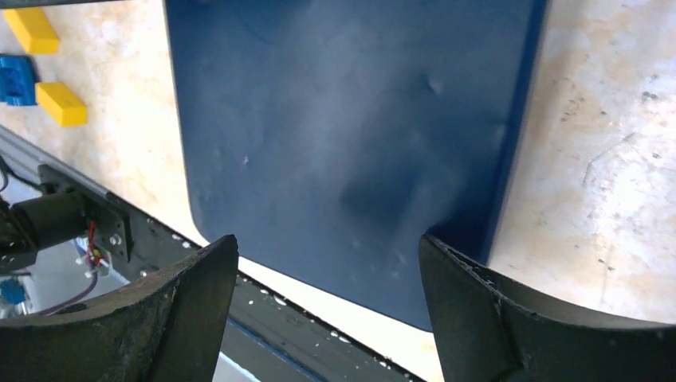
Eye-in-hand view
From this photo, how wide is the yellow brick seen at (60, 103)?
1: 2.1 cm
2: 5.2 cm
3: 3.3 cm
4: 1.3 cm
3
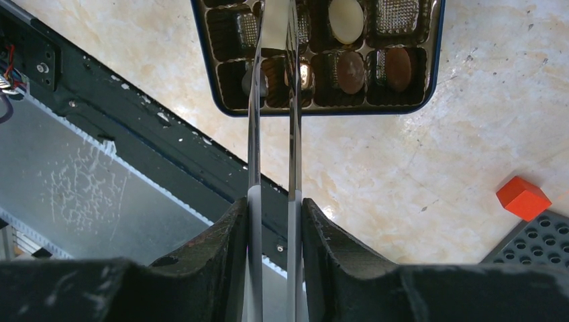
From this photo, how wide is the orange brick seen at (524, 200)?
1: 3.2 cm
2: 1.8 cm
1
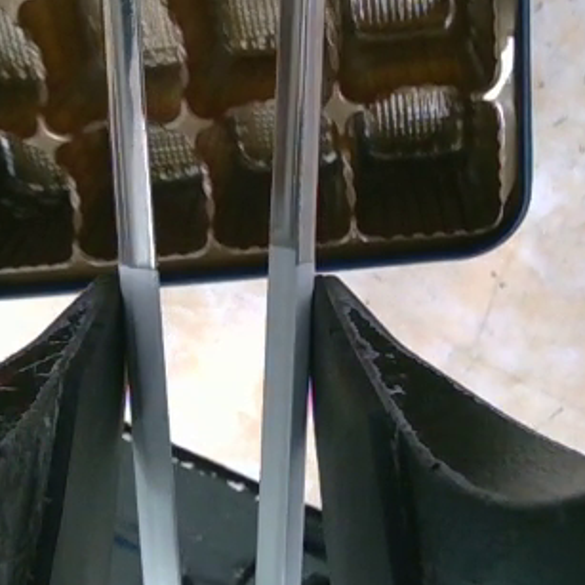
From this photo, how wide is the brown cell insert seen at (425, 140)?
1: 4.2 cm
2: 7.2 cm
1
